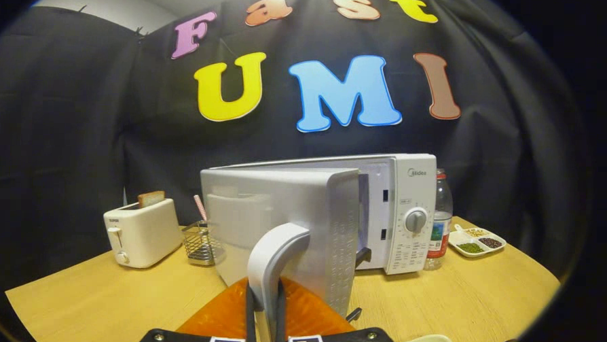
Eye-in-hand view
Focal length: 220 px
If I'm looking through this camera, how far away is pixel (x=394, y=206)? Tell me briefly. Relative to the camera, pixel (x=394, y=206) sits at a depth of 33.2 cm.
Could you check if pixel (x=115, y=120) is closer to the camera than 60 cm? No
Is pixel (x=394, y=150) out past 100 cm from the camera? No
